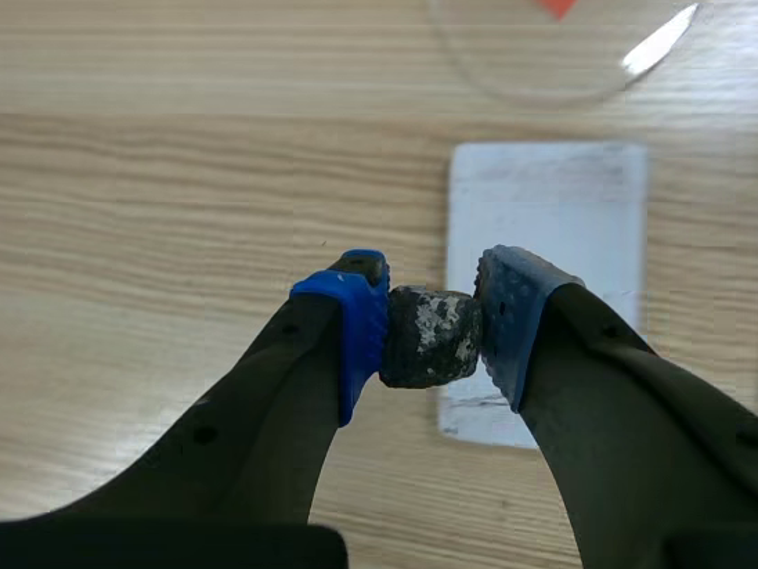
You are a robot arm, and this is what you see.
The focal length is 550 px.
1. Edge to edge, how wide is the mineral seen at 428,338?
0.02 m
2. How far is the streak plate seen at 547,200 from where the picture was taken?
0.17 m
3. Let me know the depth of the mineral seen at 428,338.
0.13 m
